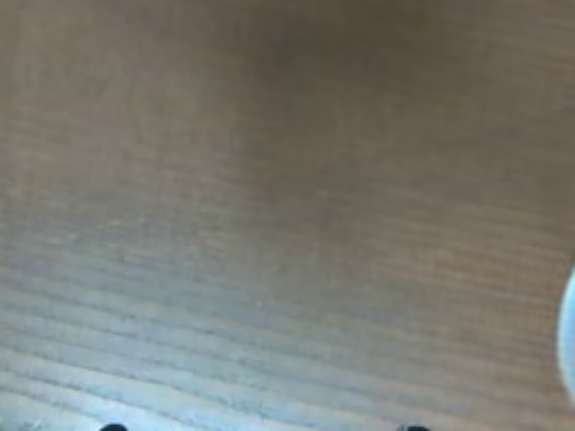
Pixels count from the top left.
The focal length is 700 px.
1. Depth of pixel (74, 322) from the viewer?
24.6 centimetres or so.
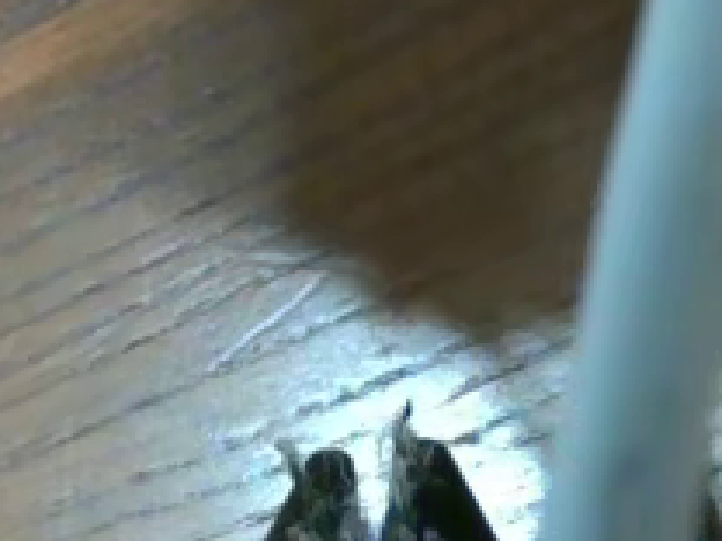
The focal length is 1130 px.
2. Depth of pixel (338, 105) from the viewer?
11.2 centimetres or so.
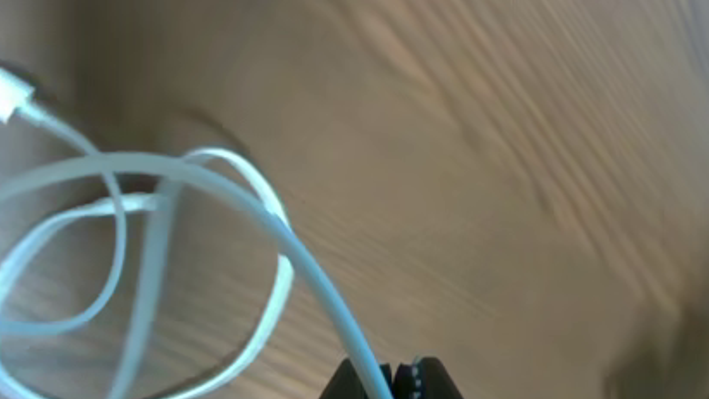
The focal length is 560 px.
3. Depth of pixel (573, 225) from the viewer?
40.9 centimetres or so.
